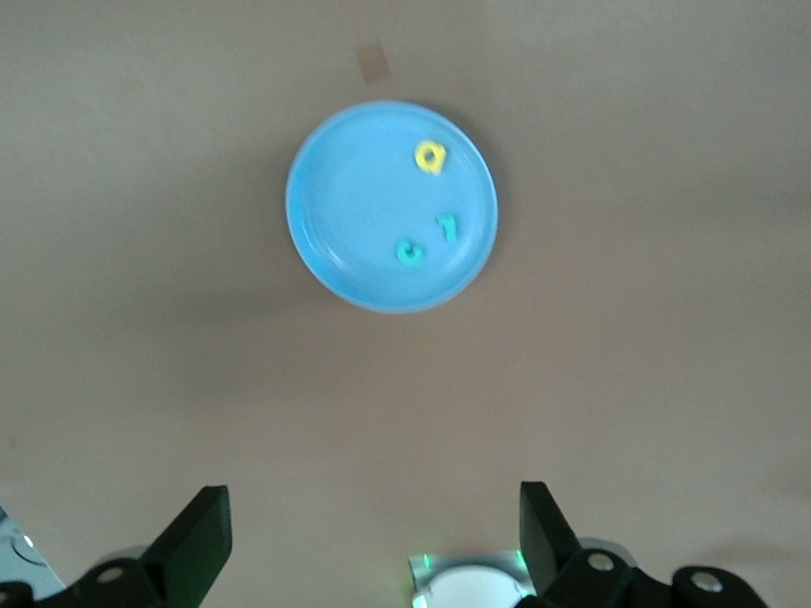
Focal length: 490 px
The approach depth from the fingertips to the blue plate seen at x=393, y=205 is about 324mm.
